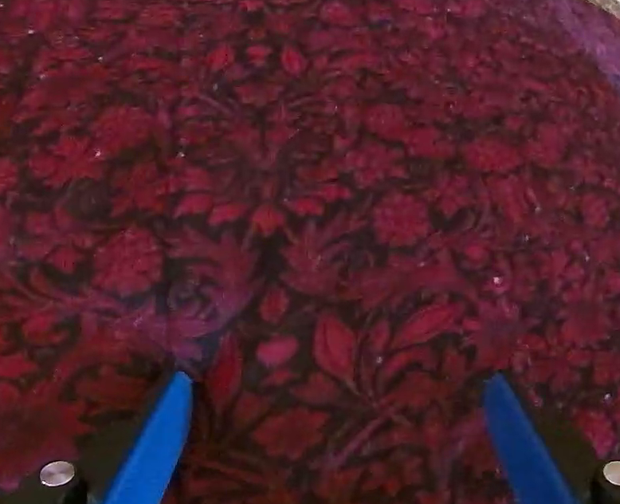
Say which is nearer to the lens: pixel [381, 266] or pixel [485, 96].
=> pixel [381, 266]
Do you think the dark red floral knit sweater near [263, 198] or pixel [390, 77] is closer to the camera?
=> the dark red floral knit sweater near [263, 198]
Report the depth value at pixel [539, 384].
=> 5 inches
the depth at pixel [328, 167]?
=> 6 inches
Tell me if pixel [281, 162] is nearer to the camera than 3 inches. (yes/no)
=> no
Does pixel [570, 409] fall at a range of less than 10 inches from the camera? (yes/no)
=> yes
